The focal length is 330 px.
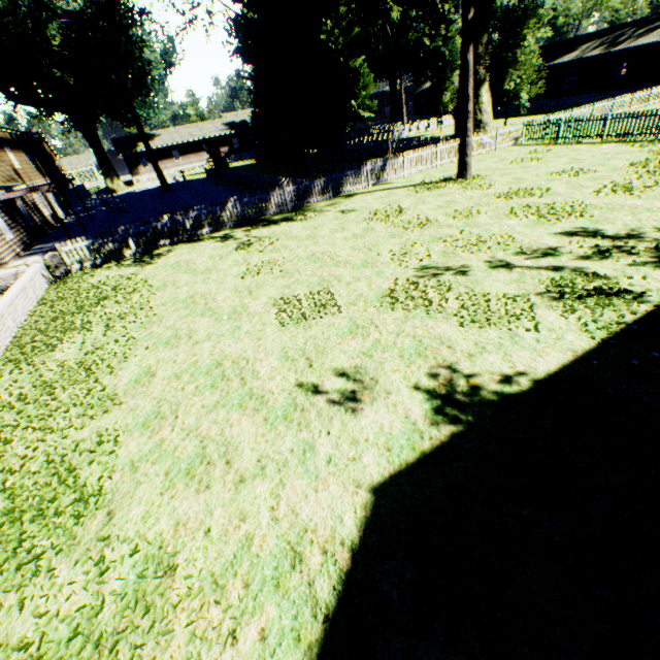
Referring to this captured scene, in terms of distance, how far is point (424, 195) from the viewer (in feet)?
49.8

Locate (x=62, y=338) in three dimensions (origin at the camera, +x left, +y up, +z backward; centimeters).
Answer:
(700, -23, -863)

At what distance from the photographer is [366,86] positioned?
160 feet

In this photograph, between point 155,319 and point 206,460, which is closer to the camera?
point 206,460

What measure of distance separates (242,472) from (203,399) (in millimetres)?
1856

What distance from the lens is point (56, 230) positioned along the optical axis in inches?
1011

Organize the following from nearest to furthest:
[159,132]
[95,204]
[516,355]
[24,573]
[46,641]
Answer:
[46,641]
[24,573]
[516,355]
[95,204]
[159,132]

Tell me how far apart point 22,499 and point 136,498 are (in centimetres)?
176

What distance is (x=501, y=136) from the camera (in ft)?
71.2

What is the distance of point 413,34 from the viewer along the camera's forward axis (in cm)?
4656

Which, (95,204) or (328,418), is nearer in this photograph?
(328,418)

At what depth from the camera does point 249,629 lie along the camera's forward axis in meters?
2.96

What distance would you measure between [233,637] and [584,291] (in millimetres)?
7729

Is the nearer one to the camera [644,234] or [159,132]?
[644,234]

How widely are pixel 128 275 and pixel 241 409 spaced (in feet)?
32.8

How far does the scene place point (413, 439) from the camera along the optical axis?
4.33m

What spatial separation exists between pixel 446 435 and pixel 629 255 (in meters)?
6.80

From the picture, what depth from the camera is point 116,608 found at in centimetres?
320

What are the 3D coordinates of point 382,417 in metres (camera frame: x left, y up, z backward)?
(-0.75, -1.25, -4.73)

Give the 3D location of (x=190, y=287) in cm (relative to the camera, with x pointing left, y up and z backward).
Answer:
(441, 135, -1041)

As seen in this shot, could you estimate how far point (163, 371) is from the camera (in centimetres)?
666

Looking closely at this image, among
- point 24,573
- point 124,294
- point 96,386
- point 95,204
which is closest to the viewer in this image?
point 24,573

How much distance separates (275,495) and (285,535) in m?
0.50
